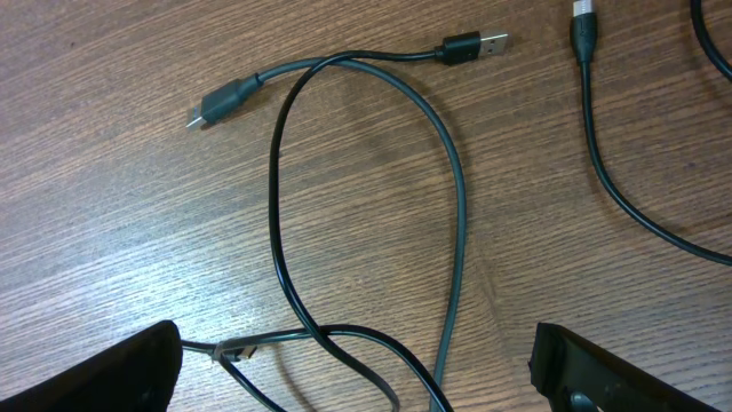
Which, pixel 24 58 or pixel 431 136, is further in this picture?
pixel 24 58

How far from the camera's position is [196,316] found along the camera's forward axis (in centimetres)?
19.3

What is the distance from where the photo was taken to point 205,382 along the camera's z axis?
7.37 inches

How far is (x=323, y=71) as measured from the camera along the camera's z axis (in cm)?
19.6

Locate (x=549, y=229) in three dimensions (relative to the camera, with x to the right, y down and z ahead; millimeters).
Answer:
(84, 11, 165)

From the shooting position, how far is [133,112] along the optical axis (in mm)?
216

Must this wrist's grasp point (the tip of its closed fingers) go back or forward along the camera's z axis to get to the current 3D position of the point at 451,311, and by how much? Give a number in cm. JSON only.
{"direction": "forward", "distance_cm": 7.3}

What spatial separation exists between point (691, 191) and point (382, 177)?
133 mm

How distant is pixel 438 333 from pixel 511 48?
0.140 metres

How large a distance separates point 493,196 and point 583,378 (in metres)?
0.104

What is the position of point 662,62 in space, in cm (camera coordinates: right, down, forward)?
(13.5, -6.4, 16.5)

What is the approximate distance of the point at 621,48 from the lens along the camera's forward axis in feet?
0.555

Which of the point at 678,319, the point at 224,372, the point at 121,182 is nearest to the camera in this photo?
the point at 678,319

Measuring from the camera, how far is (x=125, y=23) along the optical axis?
22.6 centimetres

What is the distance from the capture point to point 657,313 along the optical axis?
0.503ft

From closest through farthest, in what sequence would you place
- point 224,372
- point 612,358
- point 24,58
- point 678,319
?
point 612,358 < point 678,319 < point 224,372 < point 24,58

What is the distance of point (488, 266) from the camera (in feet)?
0.552

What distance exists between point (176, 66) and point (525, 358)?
23.8 centimetres

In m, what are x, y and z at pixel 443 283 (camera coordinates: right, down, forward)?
(0.037, 0.036, 0.171)

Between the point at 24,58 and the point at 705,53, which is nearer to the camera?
the point at 705,53

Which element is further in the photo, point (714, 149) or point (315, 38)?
point (315, 38)

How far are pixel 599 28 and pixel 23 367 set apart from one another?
1.157 feet

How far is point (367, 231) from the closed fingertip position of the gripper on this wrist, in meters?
0.089

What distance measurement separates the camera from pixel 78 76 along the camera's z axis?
228mm

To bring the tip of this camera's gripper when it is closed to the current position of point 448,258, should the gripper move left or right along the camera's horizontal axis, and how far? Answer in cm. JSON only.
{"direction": "right", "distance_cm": 4.0}

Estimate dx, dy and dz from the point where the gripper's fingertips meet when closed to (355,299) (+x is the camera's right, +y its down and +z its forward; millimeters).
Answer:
(-3, 10, 83)

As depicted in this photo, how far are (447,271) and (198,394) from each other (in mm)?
140
